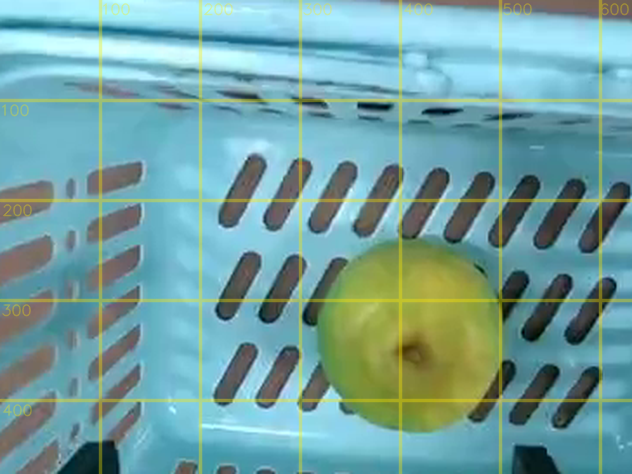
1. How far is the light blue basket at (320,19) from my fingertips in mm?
~97 millimeters
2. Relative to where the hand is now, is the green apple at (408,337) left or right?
Right
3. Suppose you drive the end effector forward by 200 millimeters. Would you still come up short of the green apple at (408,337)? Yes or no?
No
